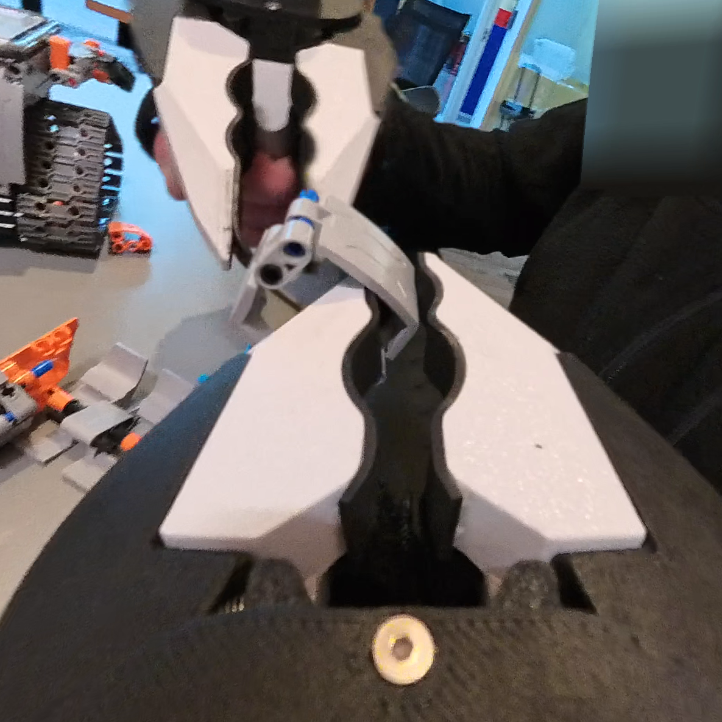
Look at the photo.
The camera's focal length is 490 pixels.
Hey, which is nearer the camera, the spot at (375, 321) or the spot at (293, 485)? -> the spot at (293, 485)
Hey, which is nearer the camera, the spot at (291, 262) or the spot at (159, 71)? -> the spot at (291, 262)
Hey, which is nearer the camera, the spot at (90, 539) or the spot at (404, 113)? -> the spot at (90, 539)
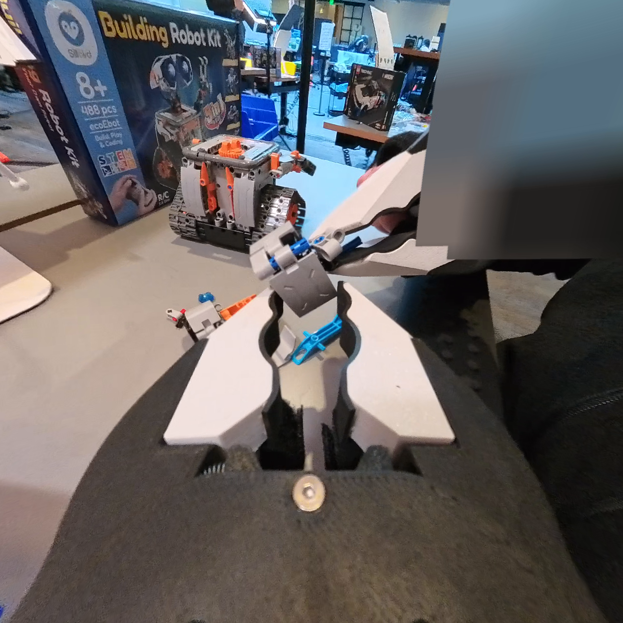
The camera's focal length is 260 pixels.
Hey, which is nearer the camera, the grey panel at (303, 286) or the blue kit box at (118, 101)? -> the grey panel
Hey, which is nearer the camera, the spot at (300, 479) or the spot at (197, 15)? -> the spot at (300, 479)
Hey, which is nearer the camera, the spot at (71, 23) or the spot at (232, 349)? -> the spot at (232, 349)
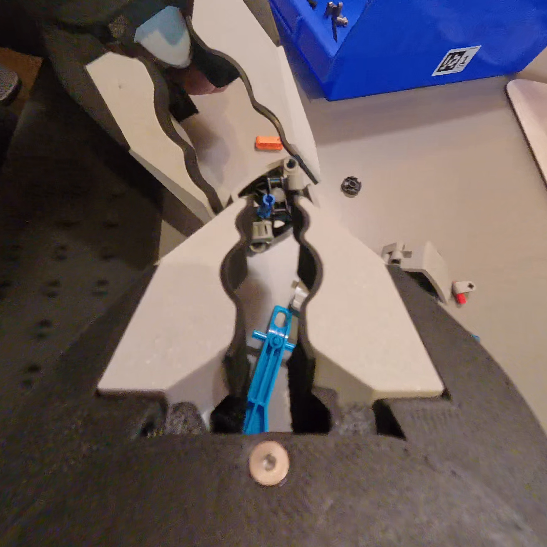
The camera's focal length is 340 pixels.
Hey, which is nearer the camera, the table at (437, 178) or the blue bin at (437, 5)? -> the blue bin
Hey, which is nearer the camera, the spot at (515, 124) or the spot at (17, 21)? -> the spot at (17, 21)
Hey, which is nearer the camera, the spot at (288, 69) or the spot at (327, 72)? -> the spot at (288, 69)
